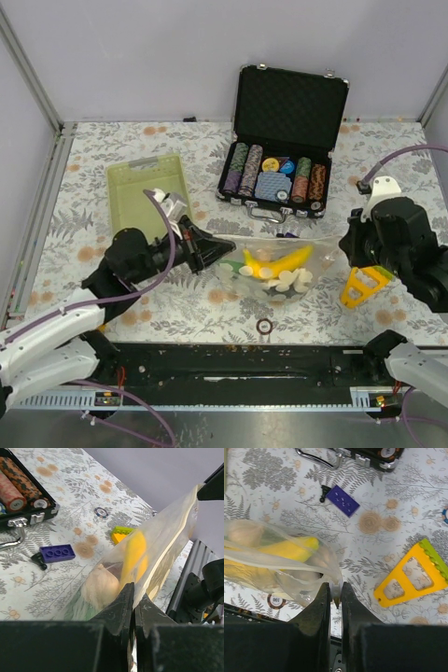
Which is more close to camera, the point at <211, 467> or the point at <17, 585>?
the point at <17, 585>

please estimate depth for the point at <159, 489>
28.6 in

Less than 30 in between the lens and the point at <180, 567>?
yep

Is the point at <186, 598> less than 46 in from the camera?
yep

